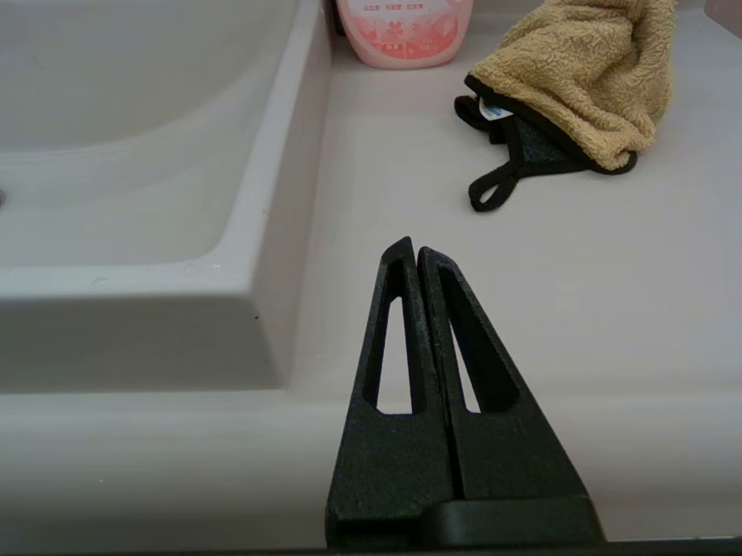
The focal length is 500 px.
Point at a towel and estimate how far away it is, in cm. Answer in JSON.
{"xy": [576, 70], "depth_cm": 29.6}
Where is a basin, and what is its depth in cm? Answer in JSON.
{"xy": [125, 109], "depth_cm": 40.8}
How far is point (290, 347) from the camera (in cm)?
21.9
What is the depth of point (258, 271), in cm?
18.9
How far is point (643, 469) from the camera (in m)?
0.182
